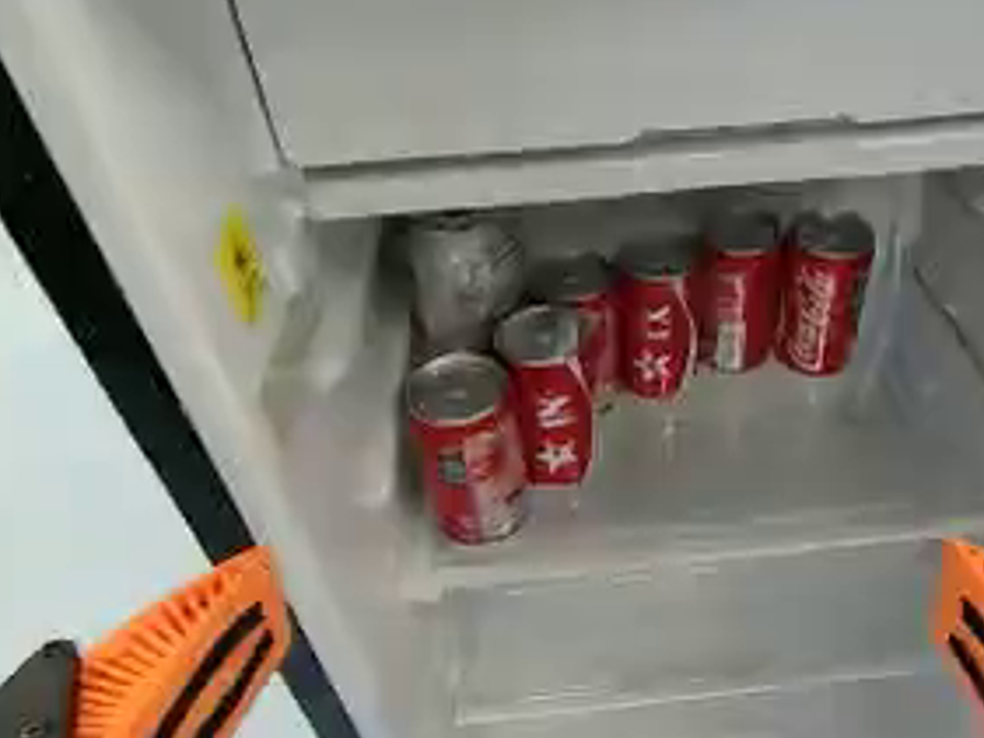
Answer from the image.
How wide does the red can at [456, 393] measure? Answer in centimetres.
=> ~5.3 centimetres
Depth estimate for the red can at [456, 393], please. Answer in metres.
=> ~0.437 metres
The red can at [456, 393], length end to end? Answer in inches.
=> ~4.2 inches
